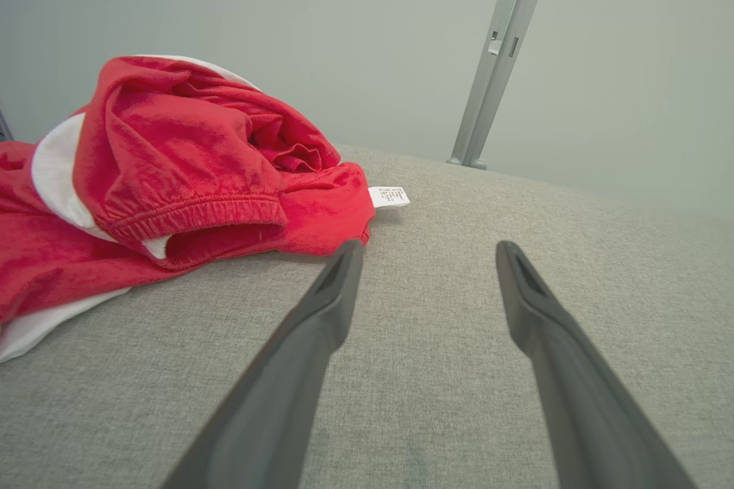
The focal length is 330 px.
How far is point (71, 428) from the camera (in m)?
0.137
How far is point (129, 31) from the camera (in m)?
0.576
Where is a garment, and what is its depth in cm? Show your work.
Position in the image: (167, 175)
Edges: (104, 65), (173, 277)
Span in pixels = sqrt((173 - 104)**2 + (277 - 65)**2) = 223 px
True span ~ 12.1 cm
Depth = focal length * true span / span in pixels = 330 * 12.1 / 223 = 17.9 cm
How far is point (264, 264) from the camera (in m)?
0.226
